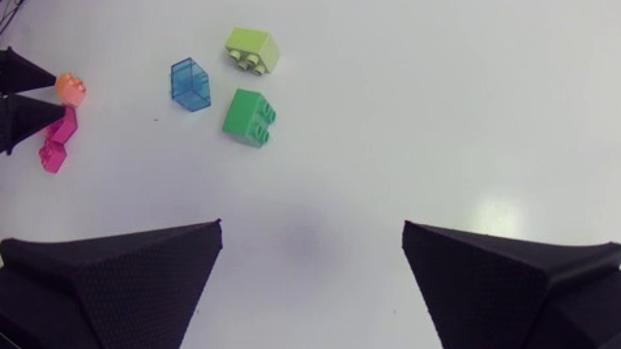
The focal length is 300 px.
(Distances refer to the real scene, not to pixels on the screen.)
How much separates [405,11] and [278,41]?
0.363 ft

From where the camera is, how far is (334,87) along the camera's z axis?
0.212 meters

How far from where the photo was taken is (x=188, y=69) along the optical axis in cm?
20.2

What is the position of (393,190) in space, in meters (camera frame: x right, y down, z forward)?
(0.055, 0.011, 0.194)

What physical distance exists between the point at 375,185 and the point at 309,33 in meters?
0.133

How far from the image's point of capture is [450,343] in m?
0.077

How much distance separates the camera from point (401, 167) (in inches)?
7.69

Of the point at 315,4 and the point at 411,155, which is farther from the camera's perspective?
the point at 315,4

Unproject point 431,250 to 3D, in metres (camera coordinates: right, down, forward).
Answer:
(0.041, 0.027, 0.094)

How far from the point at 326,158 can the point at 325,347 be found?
13.5 cm

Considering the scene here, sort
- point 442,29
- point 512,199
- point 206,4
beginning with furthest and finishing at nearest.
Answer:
point 206,4, point 442,29, point 512,199

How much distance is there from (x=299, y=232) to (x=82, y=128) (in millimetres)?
264

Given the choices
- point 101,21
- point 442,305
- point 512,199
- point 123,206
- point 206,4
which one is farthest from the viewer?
point 101,21

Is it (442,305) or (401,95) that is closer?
(442,305)

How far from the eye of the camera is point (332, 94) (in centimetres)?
21.1

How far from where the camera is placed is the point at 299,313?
0.191 meters

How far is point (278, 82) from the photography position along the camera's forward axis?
0.220m

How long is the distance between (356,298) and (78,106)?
0.348 m

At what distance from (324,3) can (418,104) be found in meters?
0.122

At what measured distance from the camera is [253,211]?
20.7 centimetres

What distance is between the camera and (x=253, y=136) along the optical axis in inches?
7.50

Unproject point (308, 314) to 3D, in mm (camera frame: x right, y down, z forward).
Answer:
(-2, 97, 190)

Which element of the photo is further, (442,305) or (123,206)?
(123,206)
